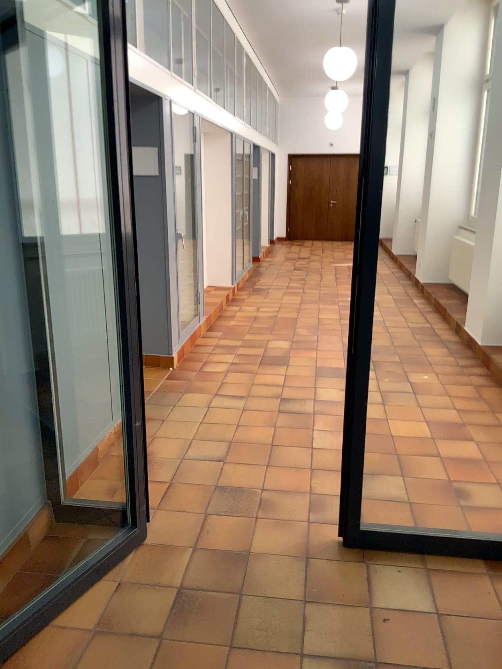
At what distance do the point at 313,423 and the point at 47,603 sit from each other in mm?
2007

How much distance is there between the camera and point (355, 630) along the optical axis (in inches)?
78.7

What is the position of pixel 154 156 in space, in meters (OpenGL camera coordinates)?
(-0.77, 1.38, -4.48)

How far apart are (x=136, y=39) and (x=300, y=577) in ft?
10.3

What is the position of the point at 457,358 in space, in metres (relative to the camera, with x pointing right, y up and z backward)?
(1.85, -0.27, -4.95)

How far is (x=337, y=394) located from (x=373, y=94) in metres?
2.50

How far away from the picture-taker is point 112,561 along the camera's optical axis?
7.64ft

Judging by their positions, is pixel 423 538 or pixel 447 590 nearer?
pixel 447 590

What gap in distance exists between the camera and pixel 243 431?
3523 mm

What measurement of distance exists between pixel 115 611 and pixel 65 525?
675 millimetres

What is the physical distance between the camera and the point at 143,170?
14.4 ft

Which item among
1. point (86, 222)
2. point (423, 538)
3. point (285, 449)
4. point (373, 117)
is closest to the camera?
point (373, 117)

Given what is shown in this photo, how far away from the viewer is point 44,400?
243 centimetres

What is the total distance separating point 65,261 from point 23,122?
65 centimetres

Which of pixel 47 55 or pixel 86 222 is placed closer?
pixel 47 55

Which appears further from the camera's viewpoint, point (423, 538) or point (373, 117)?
point (423, 538)

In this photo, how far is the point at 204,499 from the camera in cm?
280

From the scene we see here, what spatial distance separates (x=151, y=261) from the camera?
4621 millimetres

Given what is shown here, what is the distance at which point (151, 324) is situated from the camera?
473cm

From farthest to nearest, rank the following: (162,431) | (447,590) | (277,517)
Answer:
1. (162,431)
2. (277,517)
3. (447,590)

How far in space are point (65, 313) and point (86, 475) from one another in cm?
95

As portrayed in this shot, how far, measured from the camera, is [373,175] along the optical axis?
1.96 metres

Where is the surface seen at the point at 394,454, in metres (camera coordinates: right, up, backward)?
(0.84, -0.74, -3.24)
